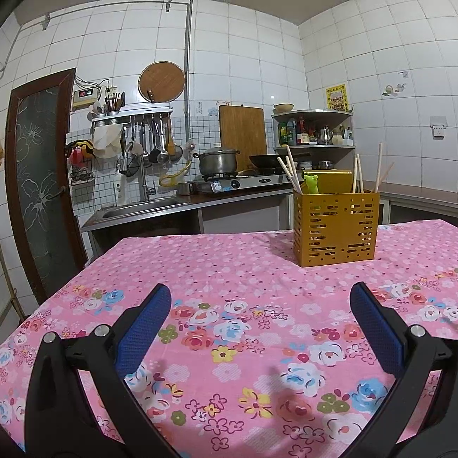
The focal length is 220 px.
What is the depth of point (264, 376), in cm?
16.6
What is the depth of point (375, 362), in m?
0.16
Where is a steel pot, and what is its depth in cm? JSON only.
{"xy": [217, 161], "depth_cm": 127.3}
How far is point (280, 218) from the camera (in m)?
1.47
